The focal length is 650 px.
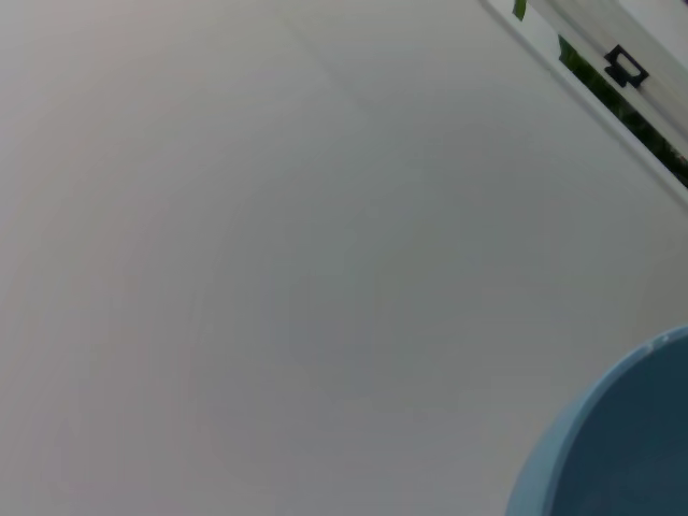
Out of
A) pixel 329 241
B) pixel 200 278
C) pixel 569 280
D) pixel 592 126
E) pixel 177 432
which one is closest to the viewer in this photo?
pixel 177 432

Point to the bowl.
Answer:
(613, 441)

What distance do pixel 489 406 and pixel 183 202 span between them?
12.31 inches

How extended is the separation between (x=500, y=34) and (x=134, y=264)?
2.849ft

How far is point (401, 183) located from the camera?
707 mm

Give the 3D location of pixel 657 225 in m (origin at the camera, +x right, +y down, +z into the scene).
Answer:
(0.496, -0.055, 1.024)

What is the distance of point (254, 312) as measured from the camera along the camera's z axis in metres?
0.503

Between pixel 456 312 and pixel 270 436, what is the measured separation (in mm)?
248

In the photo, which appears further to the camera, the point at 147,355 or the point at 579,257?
the point at 579,257

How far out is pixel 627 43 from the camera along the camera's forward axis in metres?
2.103

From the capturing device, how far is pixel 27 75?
1.709 feet

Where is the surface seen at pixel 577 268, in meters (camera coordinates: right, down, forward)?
(0.294, 0.009, 0.804)

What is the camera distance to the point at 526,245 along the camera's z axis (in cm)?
76.7

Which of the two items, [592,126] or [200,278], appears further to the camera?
[592,126]

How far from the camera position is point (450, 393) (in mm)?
556

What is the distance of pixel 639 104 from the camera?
2165 millimetres

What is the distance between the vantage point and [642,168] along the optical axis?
45.13 inches

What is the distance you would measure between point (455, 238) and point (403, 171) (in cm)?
9.4
